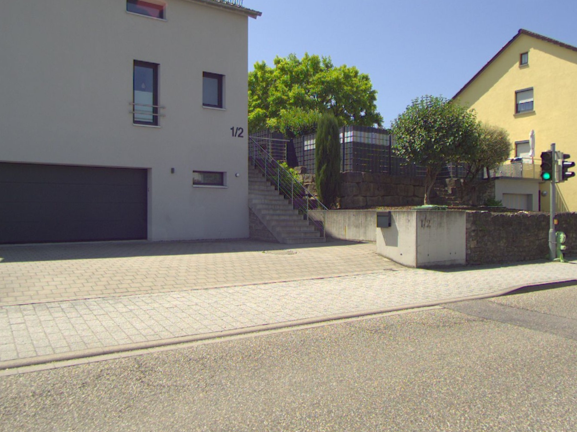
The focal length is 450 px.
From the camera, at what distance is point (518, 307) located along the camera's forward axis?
7.54 meters

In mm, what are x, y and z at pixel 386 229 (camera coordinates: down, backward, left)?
(316, -11435, -2373)

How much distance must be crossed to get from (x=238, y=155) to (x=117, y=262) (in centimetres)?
754

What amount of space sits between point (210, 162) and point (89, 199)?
3.91 m

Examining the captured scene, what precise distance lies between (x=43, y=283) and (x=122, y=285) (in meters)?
1.17

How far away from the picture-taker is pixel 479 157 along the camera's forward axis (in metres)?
16.8

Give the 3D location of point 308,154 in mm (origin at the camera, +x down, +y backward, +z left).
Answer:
(-2513, -19530, -798)

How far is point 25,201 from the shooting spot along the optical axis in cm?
1168

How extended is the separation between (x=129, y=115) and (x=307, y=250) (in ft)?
21.4

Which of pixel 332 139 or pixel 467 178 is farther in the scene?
pixel 467 178

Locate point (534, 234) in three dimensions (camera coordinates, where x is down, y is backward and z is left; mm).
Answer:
(517, -14221, -7173)

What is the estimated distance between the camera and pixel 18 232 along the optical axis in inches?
456

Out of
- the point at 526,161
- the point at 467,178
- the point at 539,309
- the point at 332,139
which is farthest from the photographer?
the point at 526,161

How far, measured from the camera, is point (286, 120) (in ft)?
69.5

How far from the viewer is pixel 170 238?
1326 centimetres

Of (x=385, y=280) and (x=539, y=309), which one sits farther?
(x=385, y=280)

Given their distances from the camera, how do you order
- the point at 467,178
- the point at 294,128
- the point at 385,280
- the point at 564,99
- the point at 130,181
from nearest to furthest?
the point at 385,280, the point at 130,181, the point at 467,178, the point at 294,128, the point at 564,99

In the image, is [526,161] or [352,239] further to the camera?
[526,161]

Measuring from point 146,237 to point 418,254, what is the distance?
7.81 metres

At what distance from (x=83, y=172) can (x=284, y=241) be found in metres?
6.16

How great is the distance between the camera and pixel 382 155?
18289 millimetres

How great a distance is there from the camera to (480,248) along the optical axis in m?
12.3

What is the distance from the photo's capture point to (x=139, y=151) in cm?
1308
